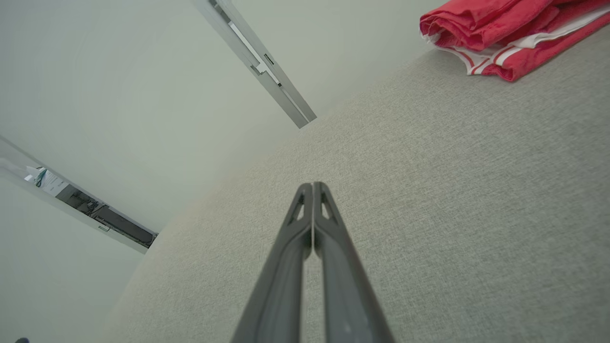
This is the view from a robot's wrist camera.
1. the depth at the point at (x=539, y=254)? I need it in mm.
Around 135 mm.
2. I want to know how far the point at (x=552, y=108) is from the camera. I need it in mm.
Somewhere near 179 mm.
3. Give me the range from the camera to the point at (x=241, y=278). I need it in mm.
278 mm from the camera.
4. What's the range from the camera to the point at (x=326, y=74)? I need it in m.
The point at (x=326, y=74) sits about 0.719 m away.
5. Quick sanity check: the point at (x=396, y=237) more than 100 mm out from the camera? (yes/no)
Yes
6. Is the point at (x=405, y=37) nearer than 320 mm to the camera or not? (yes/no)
No
